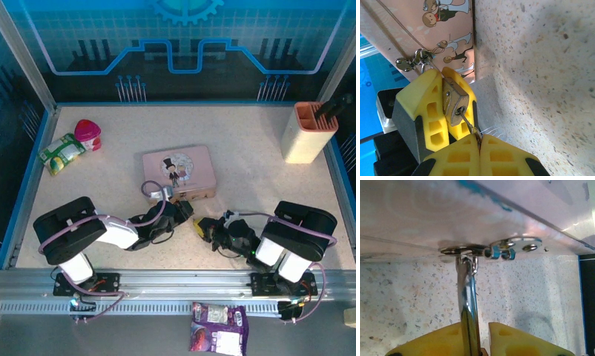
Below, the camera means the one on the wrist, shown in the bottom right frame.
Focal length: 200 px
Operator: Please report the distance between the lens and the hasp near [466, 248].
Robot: I'd say 2.6in.
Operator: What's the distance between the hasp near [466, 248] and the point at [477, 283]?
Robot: I get 4.3in.
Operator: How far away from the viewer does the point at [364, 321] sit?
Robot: Depth: 3.9in.
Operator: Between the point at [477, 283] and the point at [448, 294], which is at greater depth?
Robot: Looks like the point at [477, 283].
